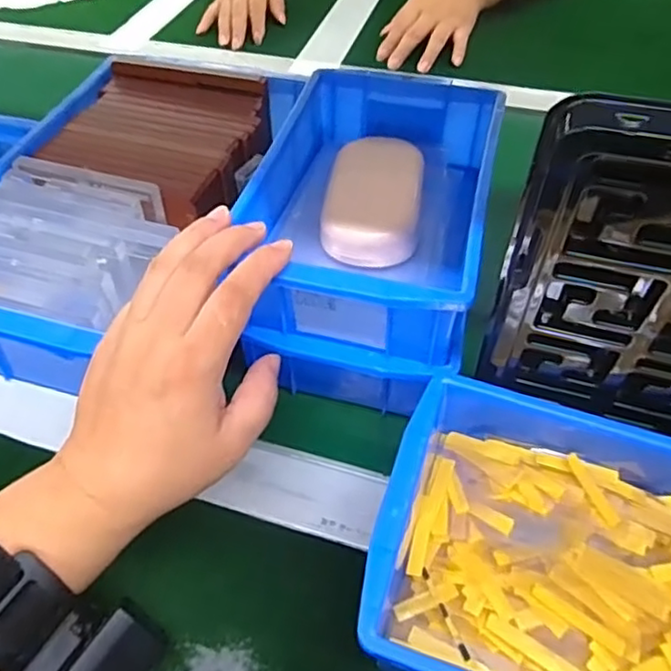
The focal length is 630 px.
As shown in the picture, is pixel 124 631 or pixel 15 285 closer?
pixel 124 631

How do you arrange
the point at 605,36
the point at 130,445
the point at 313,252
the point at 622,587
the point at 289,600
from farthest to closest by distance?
the point at 605,36
the point at 313,252
the point at 289,600
the point at 622,587
the point at 130,445

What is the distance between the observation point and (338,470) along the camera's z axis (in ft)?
1.22

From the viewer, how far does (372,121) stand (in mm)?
433

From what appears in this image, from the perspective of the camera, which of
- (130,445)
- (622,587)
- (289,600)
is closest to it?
(130,445)

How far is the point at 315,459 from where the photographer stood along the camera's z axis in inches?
15.06

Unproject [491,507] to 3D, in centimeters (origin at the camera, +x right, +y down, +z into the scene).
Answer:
(7.5, 8.0, 32.4)

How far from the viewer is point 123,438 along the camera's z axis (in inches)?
10.74

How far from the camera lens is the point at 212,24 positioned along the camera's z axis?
69.5cm

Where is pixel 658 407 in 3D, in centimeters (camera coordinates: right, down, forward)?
(14.9, 3.0, 30.6)

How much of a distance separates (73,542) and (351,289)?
15.9 cm

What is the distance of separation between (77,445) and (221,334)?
3.22 inches

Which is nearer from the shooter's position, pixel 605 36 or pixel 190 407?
pixel 190 407

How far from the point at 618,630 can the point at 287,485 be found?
16.8 centimetres

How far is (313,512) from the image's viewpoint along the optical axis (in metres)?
0.35

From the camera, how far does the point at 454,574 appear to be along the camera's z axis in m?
0.31

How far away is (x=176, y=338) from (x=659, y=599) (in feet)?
0.79

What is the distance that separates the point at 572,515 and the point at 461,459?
0.186 feet

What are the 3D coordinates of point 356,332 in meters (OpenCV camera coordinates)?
(0.010, -0.004, 0.332)

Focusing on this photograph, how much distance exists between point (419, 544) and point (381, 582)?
4.6cm

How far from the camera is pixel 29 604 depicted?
10.05 inches

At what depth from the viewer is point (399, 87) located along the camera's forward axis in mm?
417
